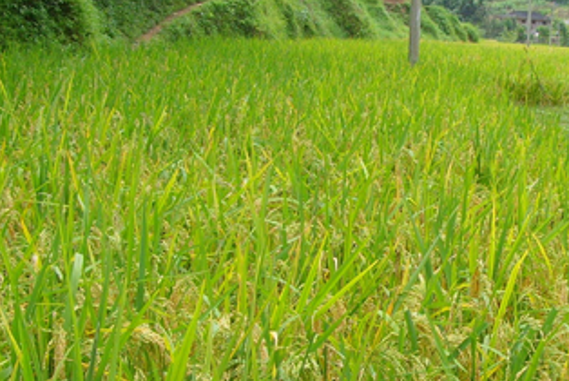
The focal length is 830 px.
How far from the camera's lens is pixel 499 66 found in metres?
12.8

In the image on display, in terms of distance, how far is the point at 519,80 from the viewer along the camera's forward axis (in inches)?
440

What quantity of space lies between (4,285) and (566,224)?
4.95 feet

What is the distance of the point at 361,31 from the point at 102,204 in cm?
2216

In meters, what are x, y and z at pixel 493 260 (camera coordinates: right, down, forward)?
(0.54, 0.18, 2.11)

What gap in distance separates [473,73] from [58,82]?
22.5ft

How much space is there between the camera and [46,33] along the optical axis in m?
8.83

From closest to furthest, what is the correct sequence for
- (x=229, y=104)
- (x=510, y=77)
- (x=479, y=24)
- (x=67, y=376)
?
(x=67, y=376)
(x=229, y=104)
(x=510, y=77)
(x=479, y=24)

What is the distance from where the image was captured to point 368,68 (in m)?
9.00

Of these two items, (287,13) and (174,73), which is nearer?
(174,73)

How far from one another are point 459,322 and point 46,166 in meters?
1.52

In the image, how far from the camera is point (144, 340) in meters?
1.58

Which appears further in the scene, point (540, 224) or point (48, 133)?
point (48, 133)

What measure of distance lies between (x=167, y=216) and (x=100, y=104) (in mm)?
1847

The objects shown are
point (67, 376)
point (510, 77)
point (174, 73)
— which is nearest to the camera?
point (67, 376)

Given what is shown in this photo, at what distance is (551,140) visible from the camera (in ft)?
14.1

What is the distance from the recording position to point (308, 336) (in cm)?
152

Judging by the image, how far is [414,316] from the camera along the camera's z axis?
171 cm

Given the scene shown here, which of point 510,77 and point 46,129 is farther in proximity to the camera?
point 510,77

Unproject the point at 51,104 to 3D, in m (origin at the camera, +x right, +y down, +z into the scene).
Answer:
(-1.02, -0.37, 3.87)

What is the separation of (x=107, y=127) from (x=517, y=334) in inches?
89.5

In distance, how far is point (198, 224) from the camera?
227 centimetres

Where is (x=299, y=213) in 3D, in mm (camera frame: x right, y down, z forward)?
(45, 65, 2391)
